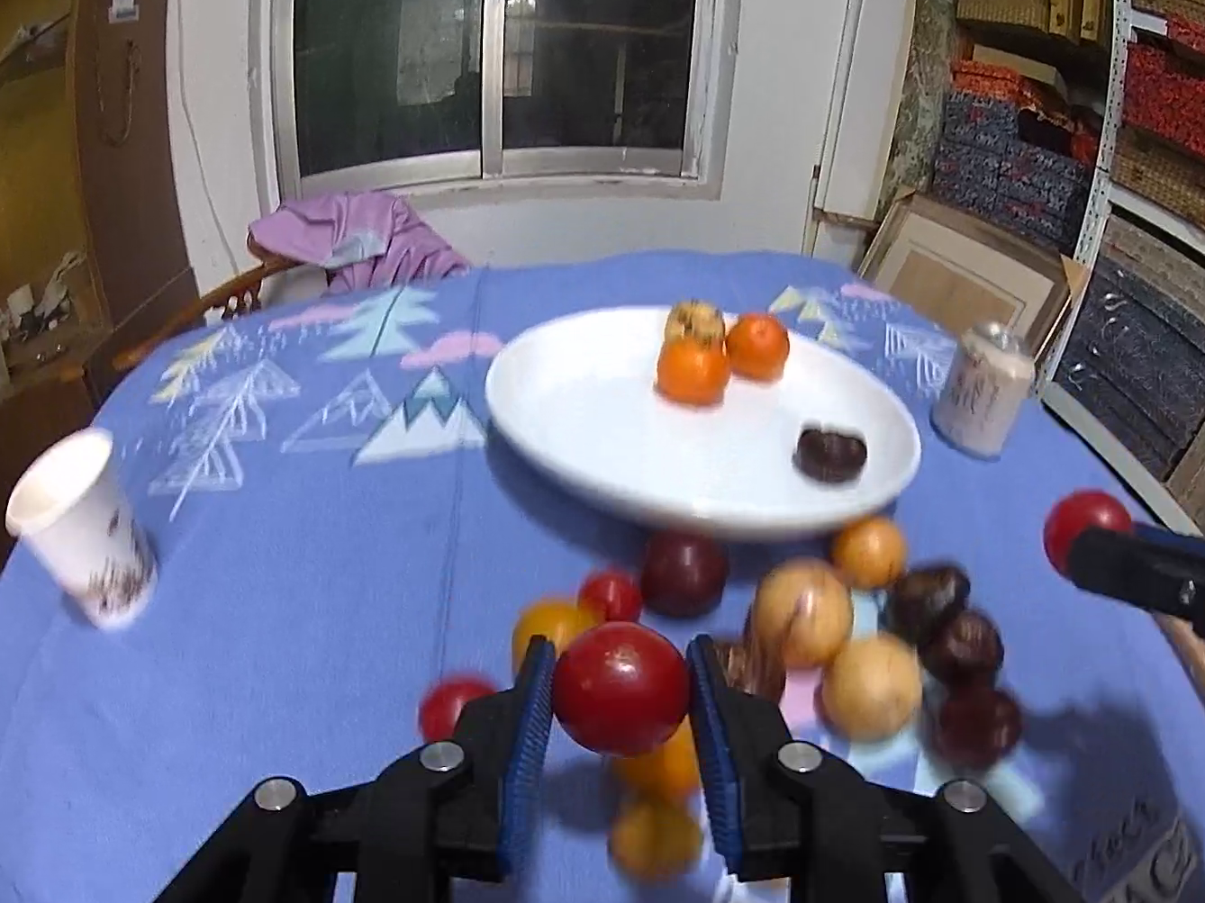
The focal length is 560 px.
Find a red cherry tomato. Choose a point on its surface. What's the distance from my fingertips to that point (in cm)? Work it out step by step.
Where the fingertips would meet: at (616, 661), depth ≈ 13.1 cm
Red cherry tomato: at (609, 591), depth ≈ 21.9 cm
Ahead = object depth - fingertip depth = 21.9 - 13.1 = 8.8 cm
Right of the fingertips ≈ -0.3 cm
Down from the fingertips ≈ -0.5 cm
Distance = √(ahead² + right² + down²) = √(8.8² + (-0.3)² + (-0.5)²) = 8.8 cm
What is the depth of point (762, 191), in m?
1.289
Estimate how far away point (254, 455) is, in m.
0.310
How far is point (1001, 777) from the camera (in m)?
0.175
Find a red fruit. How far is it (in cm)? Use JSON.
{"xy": [979, 721], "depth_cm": 16.5}
